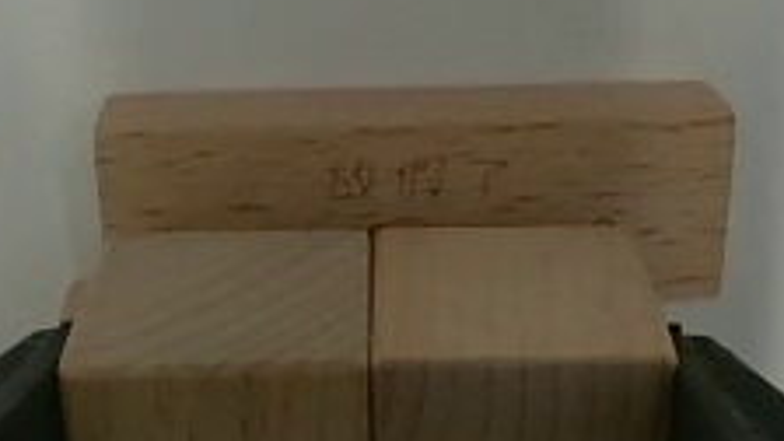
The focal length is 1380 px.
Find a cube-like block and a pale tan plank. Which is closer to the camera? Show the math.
Cube-like block: at (218, 351), depth ≈ 13.2 cm
Pale tan plank: at (638, 159), depth ≈ 16.2 cm
Comparison: 13.2 < 16.2
Answer: cube-like block
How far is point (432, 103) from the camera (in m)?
0.17
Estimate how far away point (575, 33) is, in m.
0.17
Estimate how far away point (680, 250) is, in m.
0.17
